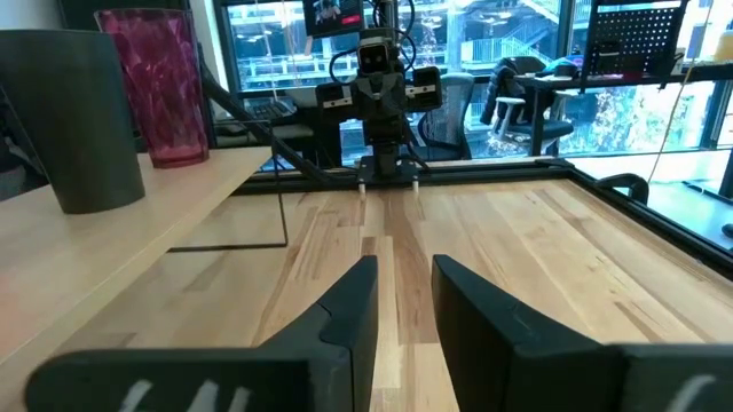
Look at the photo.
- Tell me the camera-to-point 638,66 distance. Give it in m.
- Looks like 2.13 m.
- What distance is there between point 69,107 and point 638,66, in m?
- Estimated: 2.67 m.
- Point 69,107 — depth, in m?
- 0.26 m, roughly.
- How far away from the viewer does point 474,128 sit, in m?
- It's about 3.47 m away.
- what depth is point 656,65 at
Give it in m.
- The camera is 2.12 m from point 656,65.
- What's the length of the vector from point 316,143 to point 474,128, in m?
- ~2.67 m
